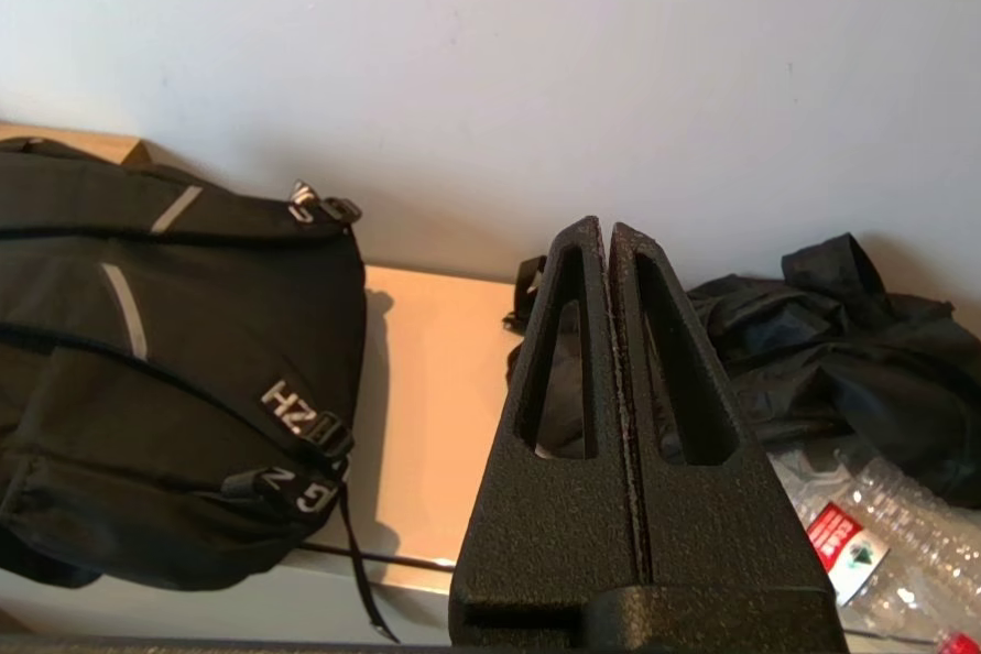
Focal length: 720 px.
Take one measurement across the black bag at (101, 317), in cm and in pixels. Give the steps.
Real span: about 31.0 cm
Edges: (94, 578), (106, 163)
Span in the image = sqrt((106 - 94)^2 + (578 - 163)^2) = 415 px
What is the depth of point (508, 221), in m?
0.758
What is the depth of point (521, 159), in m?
0.698
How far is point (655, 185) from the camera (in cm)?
69.9
